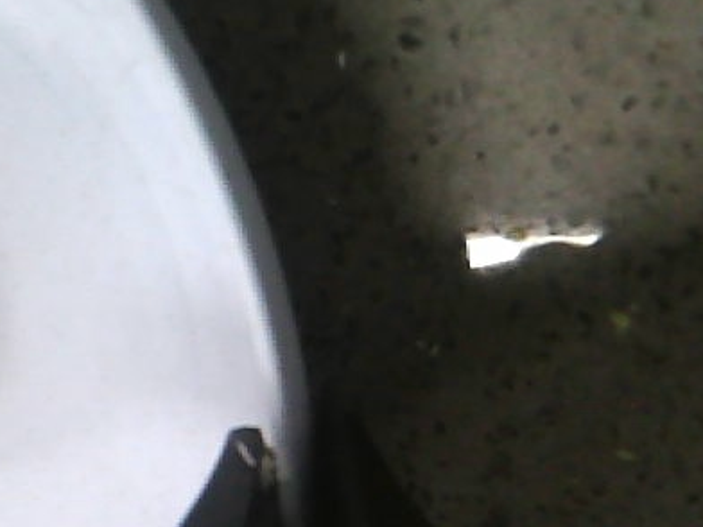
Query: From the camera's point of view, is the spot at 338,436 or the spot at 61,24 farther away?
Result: spot at 61,24
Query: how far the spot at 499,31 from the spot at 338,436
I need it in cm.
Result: 5.4
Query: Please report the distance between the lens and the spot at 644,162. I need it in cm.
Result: 10.9
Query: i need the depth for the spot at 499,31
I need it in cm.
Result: 11.3
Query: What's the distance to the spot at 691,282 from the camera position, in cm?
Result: 11.0
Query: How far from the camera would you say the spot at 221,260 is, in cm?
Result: 12.5
